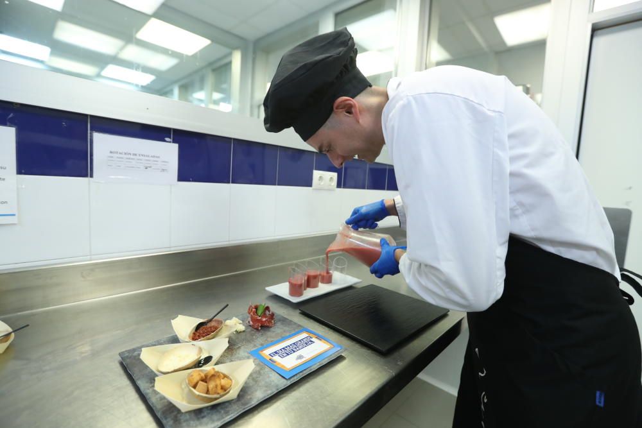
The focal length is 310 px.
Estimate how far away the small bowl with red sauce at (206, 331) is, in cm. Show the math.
Edges: (189, 335), (222, 325)
Actual span ~ 7.9 cm
Span in the image = sqrt((222 - 189)**2 + (335 - 325)**2) = 34 px
Depth = focal length * actual span / span in the image = 310 * 7.9 / 34 = 72.0 cm
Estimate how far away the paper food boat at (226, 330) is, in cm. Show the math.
Edges: (172, 328), (245, 328)
Actual span ~ 16.8 cm
Span in the image = 245 - 172 = 73 px
Depth = focal length * actual span / span in the image = 310 * 16.8 / 73 = 71.3 cm
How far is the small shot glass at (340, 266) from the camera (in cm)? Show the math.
Edges: (339, 255), (339, 276)
Actual span ~ 9.1 cm
Span in the image = 276 - 255 = 21 px
Depth = focal length * actual span / span in the image = 310 * 9.1 / 21 = 134.3 cm
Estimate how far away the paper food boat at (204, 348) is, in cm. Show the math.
Edges: (139, 358), (227, 347)
Actual span ~ 17.7 cm
Span in the image = sqrt((227 - 139)**2 + (358 - 347)**2) = 89 px
Depth = focal length * actual span / span in the image = 310 * 17.7 / 89 = 61.7 cm
